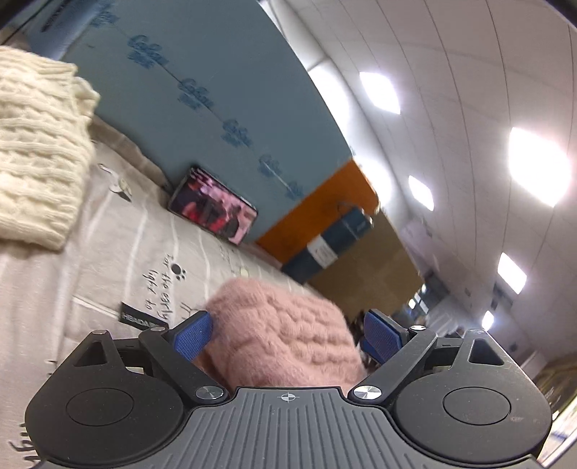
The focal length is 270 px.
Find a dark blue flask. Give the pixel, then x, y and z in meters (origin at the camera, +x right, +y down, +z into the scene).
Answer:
(325, 245), at (0.074, -0.007, 0.562)

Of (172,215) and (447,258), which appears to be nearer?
(172,215)

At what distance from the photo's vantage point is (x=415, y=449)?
4.1 centimetres

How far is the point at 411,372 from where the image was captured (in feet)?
0.228

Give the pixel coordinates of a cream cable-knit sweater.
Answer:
[36, 152]

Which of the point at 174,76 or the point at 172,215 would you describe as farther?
the point at 172,215

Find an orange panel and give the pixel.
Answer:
[317, 209]

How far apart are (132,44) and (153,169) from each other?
0.164m

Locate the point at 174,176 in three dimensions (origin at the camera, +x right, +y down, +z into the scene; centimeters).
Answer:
(-15.9, -10.0, 33.7)

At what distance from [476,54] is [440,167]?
2.169 m

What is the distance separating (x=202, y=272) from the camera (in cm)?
28.3

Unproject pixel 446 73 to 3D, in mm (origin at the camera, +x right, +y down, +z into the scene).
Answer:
(1425, -1598, 1750)

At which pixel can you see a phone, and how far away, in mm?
(213,209), 387 mm

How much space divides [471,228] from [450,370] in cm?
450.8

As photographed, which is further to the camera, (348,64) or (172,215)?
(348,64)

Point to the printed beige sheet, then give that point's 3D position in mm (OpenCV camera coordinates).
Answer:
[119,253], at (-140, 3, 190)

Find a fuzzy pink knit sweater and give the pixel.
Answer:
(285,343)

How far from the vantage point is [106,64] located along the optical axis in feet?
0.612

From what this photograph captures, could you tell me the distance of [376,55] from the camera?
2.418 m

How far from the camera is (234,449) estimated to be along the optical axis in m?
0.043

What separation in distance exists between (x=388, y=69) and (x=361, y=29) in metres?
0.582

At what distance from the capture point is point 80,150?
0.140 meters

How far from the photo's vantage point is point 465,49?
1.309 metres
